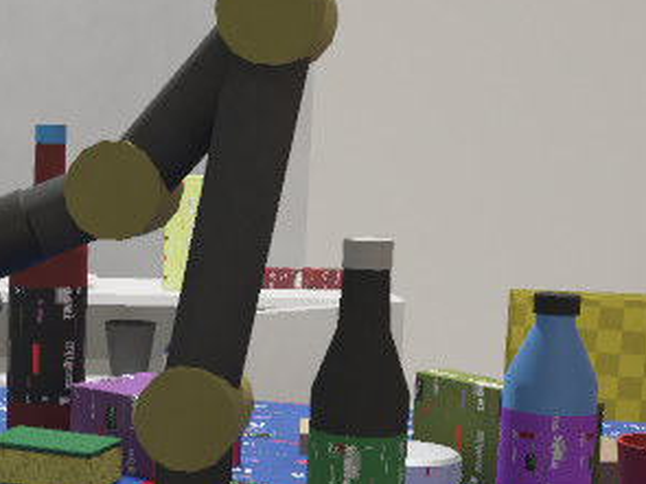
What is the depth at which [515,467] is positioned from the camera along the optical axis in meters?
0.954

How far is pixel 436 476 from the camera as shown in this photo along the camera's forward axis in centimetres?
114.9

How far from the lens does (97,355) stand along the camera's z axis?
8.191 feet

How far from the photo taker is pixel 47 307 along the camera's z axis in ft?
4.155

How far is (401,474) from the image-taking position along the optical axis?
0.852 meters
